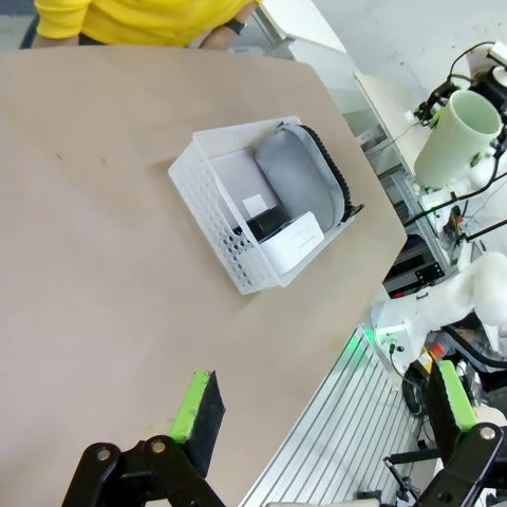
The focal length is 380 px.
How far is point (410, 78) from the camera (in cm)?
238.7
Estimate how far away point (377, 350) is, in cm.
98.8
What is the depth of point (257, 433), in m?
0.429
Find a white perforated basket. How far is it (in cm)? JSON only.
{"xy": [239, 245], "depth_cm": 46.0}
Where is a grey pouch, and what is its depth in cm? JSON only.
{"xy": [307, 182], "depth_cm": 61.0}
